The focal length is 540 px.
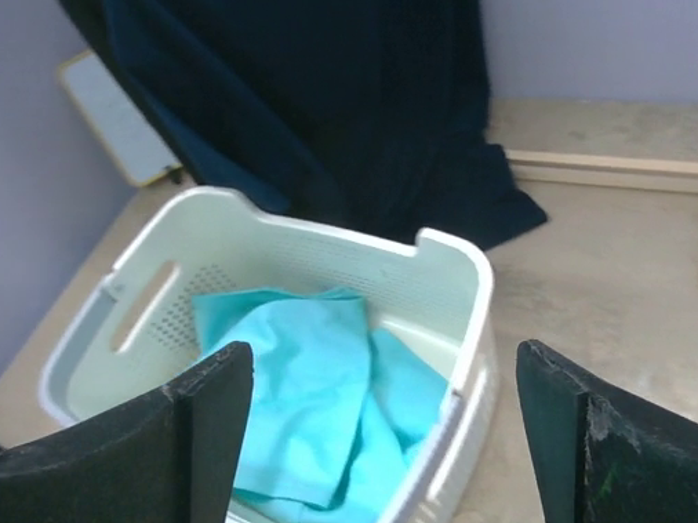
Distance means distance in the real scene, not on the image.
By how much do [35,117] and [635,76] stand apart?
0.857m

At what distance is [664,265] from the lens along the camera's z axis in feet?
1.840

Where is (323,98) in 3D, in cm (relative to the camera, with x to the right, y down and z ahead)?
(-2.6, -17.0, 58.2)

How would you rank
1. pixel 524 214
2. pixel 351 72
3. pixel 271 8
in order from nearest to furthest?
pixel 271 8, pixel 351 72, pixel 524 214

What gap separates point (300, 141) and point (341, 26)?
0.393ft

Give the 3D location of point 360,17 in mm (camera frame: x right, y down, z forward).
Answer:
(13, -248, 563)

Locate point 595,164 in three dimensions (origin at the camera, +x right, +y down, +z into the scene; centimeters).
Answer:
(29.5, -11.6, 63.4)

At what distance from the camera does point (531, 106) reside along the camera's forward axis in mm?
766

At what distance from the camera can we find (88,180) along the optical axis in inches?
36.67

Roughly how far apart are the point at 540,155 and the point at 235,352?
617mm

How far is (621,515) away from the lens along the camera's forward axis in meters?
0.078

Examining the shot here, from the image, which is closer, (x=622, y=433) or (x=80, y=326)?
(x=622, y=433)

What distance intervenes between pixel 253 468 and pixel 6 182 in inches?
23.74

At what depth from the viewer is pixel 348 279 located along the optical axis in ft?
1.955

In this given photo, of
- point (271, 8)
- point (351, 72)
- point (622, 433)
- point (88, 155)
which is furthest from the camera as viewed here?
point (88, 155)

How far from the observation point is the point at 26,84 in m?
0.835

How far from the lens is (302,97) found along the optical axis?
1.840ft

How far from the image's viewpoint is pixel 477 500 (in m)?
0.493

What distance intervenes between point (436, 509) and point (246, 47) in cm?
42.2

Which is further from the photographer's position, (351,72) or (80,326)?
(351,72)

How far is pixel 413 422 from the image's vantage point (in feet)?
1.693

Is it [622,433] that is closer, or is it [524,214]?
[622,433]

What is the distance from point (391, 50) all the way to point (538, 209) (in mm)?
254
